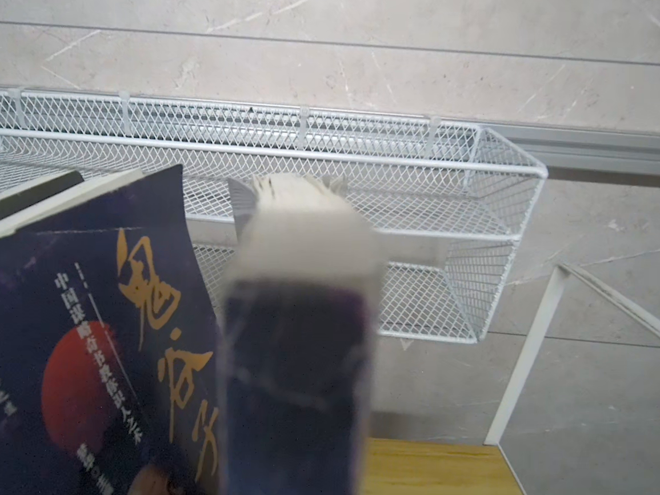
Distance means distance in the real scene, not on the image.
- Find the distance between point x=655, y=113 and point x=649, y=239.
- Approximately 11.6 cm.
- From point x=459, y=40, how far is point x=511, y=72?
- approx 5.3 cm
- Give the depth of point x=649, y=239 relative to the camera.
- It's roughly 41.7 cm from the lens.
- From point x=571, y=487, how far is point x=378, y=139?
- Just about 51.1 cm.
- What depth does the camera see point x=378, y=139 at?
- 34.1 cm, roughly.
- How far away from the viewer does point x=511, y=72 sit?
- Looks like 35.3 cm.
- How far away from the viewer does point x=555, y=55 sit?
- It's about 35.0 cm away.
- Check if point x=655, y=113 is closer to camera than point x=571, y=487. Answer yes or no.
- Yes
